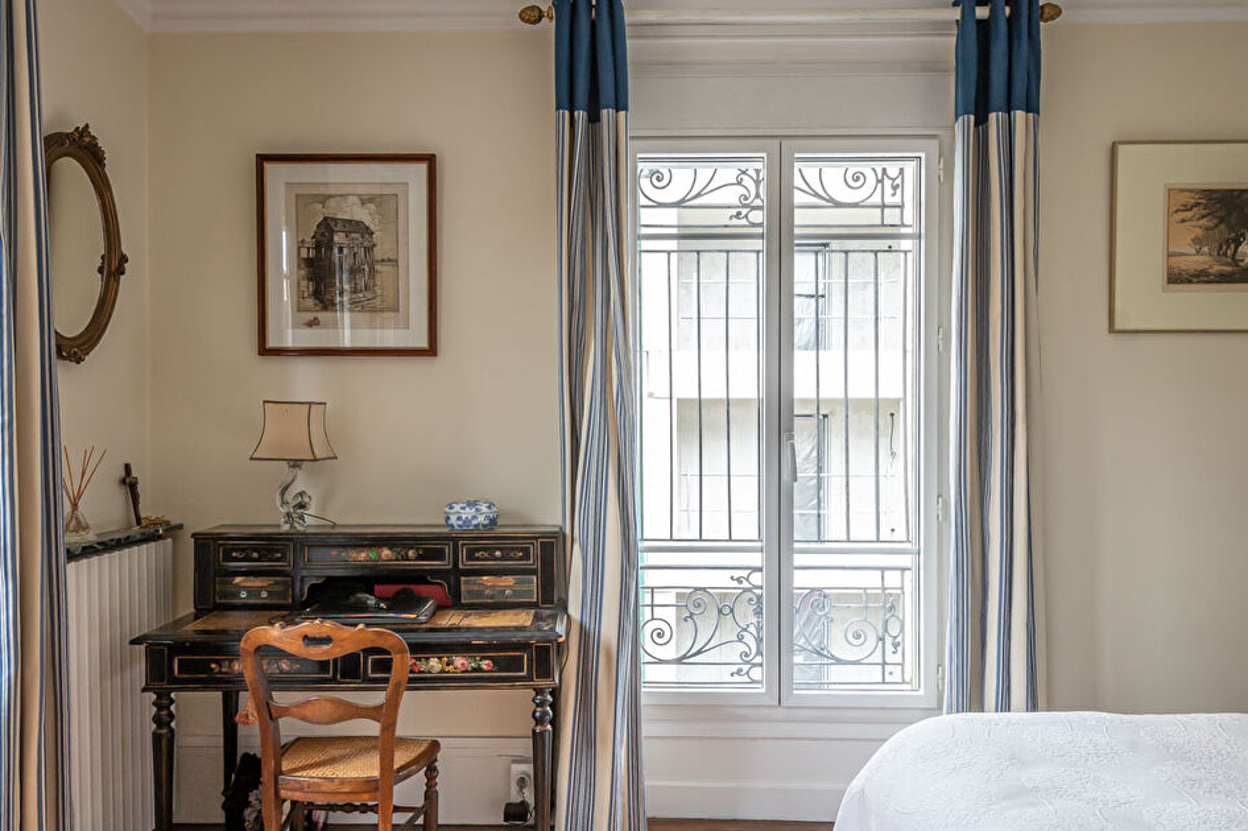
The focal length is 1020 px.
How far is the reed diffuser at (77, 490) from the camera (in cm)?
302.9
